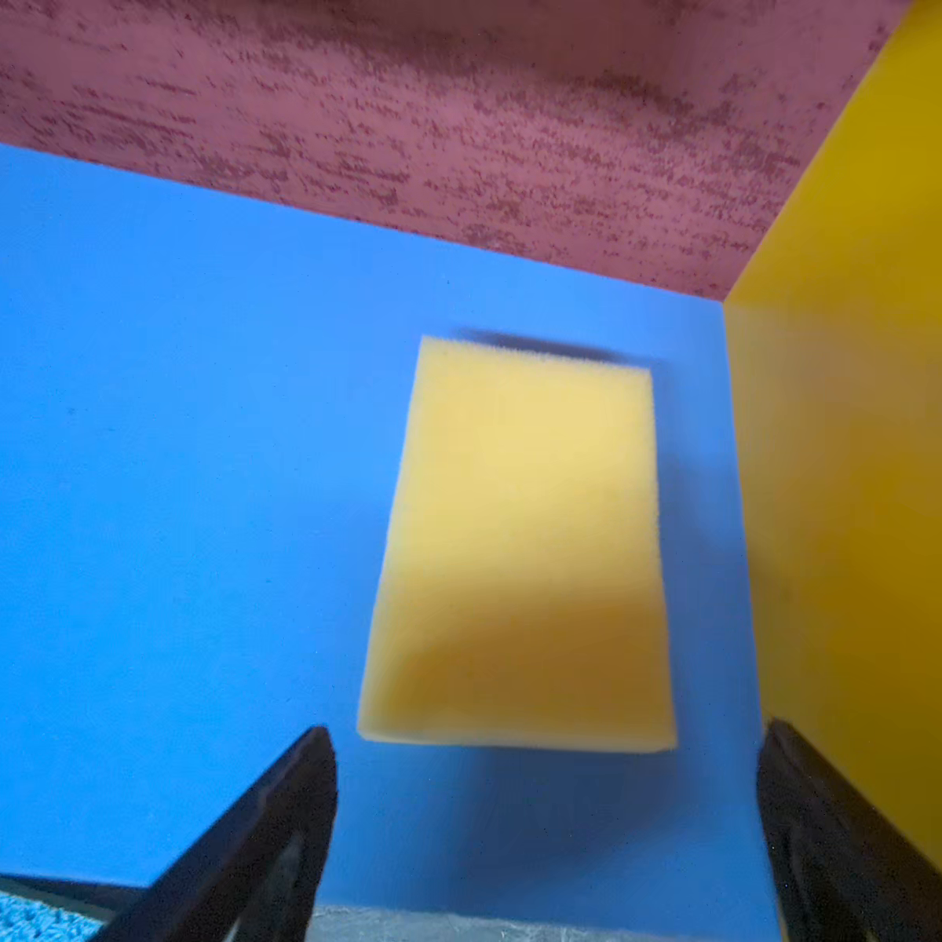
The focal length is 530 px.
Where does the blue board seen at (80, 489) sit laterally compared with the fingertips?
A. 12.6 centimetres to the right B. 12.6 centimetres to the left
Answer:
B
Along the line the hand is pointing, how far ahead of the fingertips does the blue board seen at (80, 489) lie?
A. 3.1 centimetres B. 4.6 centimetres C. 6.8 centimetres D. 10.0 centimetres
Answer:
C
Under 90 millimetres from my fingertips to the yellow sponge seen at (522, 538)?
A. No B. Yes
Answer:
B
